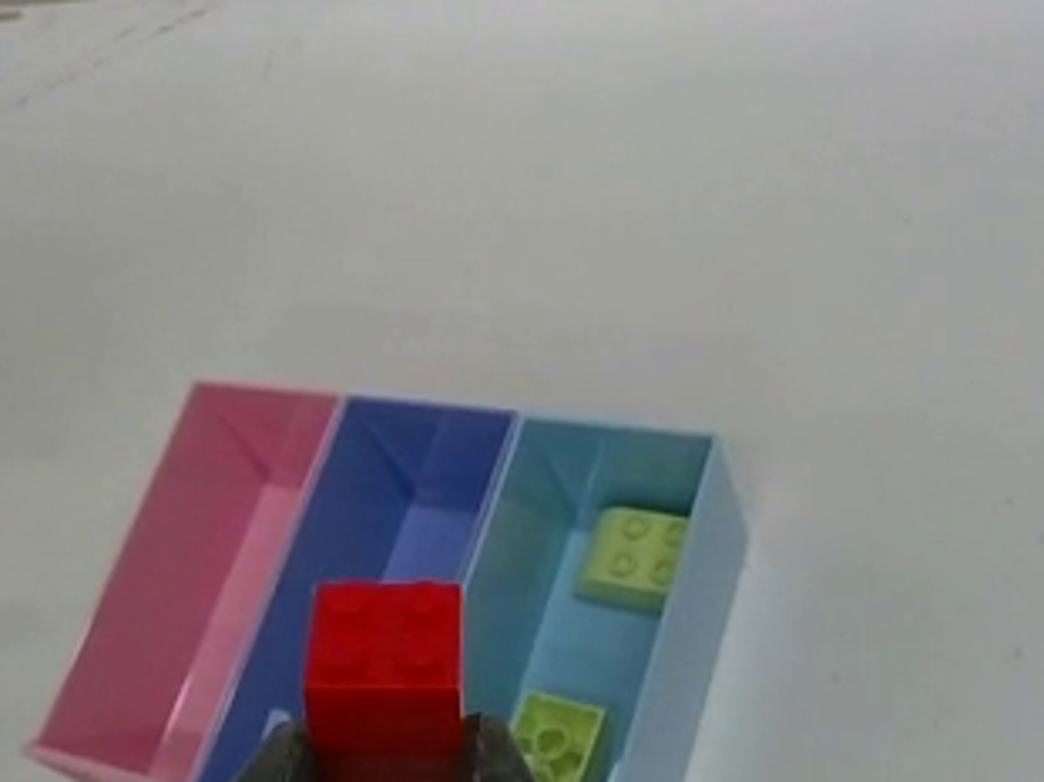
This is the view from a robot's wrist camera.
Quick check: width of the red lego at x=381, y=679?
0.6 inches

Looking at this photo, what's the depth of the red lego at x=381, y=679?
5.3 inches

